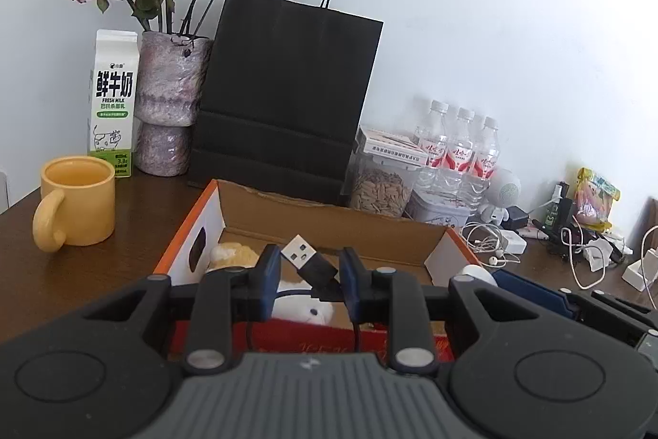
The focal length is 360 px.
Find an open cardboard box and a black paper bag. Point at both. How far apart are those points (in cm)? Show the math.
Open cardboard box: pixel (337, 216), depth ≈ 45.6 cm
Black paper bag: pixel (290, 96), depth ≈ 54.3 cm
Gap across the image ≈ 18.4 cm
Depth gap = 54.3 − 45.6 = 8.7 cm
Straight-line distance = √(gap across the image² + depth gap²) = √(18.4² + 8.7²) = 20.4 cm
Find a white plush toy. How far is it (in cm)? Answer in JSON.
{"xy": [309, 309], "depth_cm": 28.9}
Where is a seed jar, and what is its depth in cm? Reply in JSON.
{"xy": [380, 192], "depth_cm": 58.3}
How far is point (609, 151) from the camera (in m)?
0.714
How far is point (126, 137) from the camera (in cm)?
51.0
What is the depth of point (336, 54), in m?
0.525
